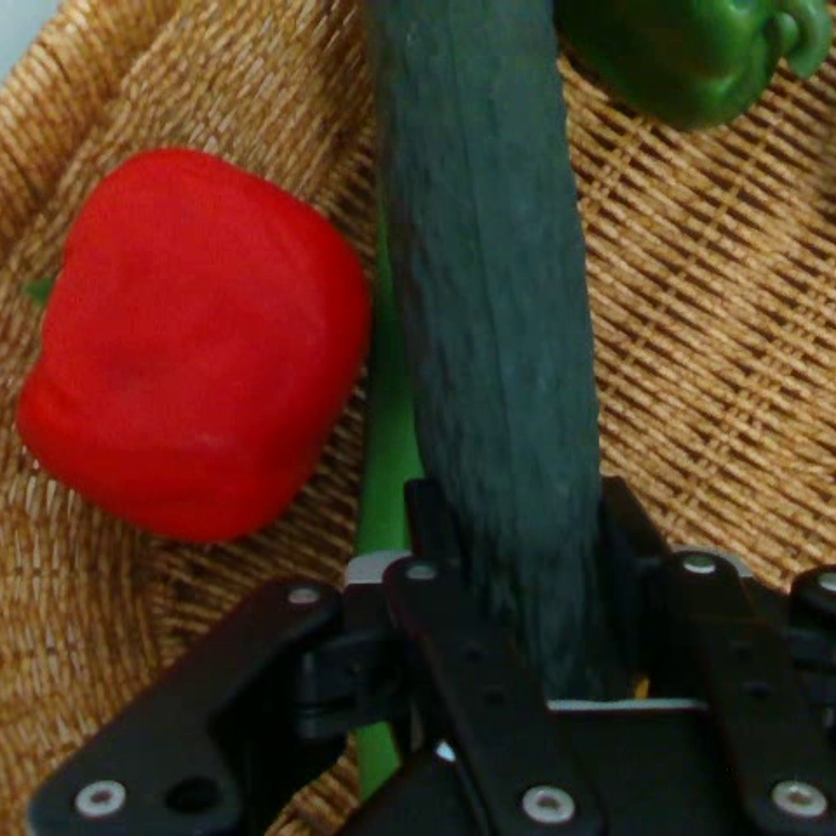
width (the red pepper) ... 61 mm
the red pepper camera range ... 199 mm
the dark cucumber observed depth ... 176 mm
